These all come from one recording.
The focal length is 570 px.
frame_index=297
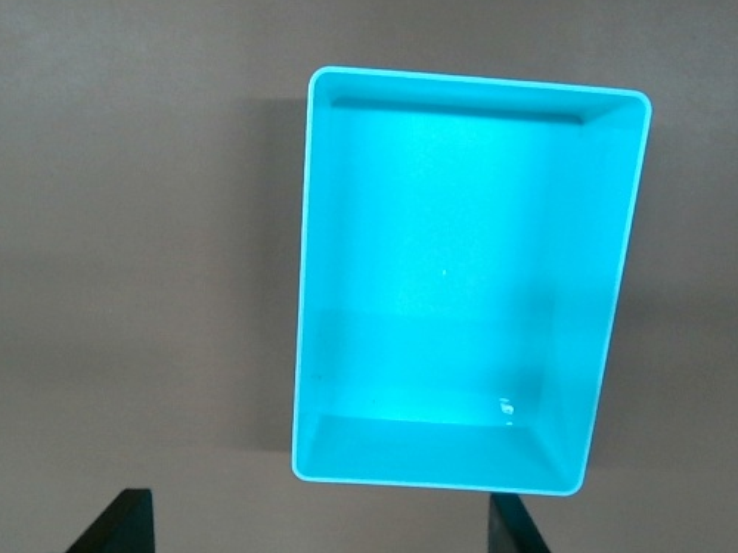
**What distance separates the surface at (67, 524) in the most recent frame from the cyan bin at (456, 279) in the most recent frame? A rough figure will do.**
Straight line: 462 mm.

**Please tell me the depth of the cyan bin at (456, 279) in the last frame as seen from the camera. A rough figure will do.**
518 mm.

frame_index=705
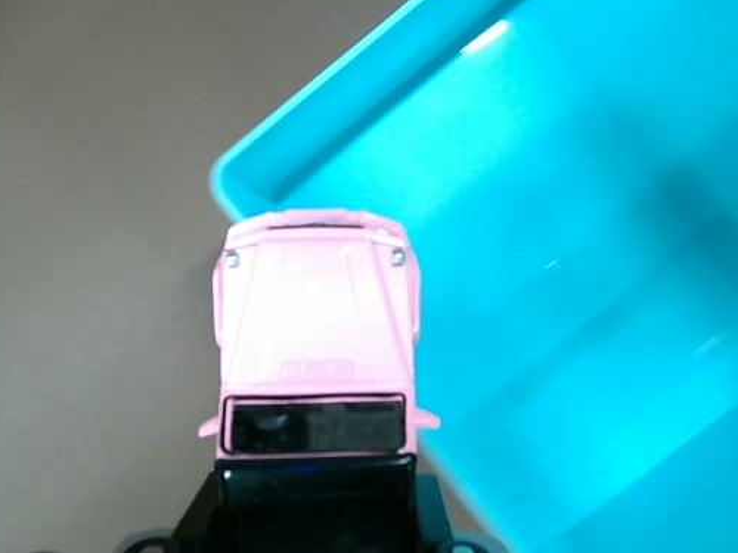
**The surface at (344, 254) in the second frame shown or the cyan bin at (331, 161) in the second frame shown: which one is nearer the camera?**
It looks like the surface at (344, 254) in the second frame shown is nearer.

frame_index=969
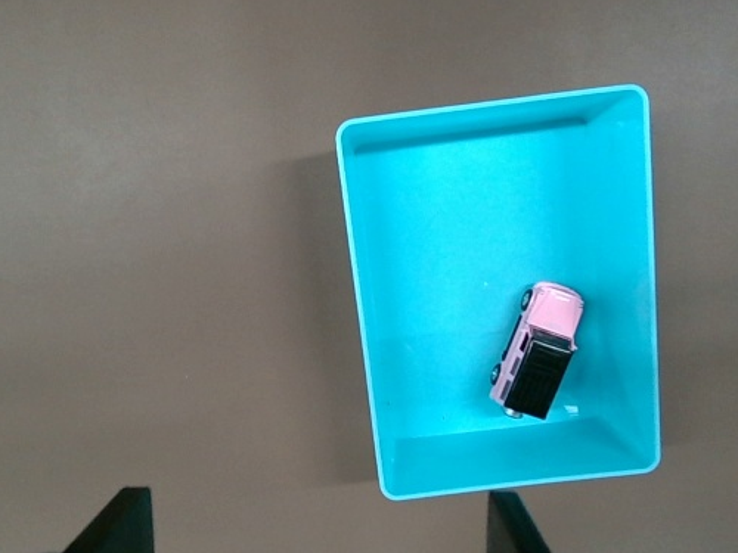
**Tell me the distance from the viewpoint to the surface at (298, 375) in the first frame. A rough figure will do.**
That's 421 mm.

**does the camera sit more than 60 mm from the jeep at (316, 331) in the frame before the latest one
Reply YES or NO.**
YES.

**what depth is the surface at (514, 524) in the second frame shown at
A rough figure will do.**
362 mm, roughly.

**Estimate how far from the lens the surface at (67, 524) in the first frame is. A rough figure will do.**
It's about 564 mm away.

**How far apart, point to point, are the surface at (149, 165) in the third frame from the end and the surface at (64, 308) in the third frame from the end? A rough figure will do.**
Approximately 157 mm.

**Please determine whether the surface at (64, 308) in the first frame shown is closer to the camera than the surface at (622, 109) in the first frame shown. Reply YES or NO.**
NO.

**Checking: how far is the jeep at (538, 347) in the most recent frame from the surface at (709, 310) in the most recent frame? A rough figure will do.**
I get 189 mm.

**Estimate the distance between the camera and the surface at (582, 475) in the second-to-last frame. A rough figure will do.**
Estimated at 361 mm.

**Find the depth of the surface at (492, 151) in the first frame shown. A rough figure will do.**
Roughly 495 mm.

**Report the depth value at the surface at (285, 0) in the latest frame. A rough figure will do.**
Depth: 520 mm.

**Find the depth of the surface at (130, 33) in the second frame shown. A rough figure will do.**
325 mm.

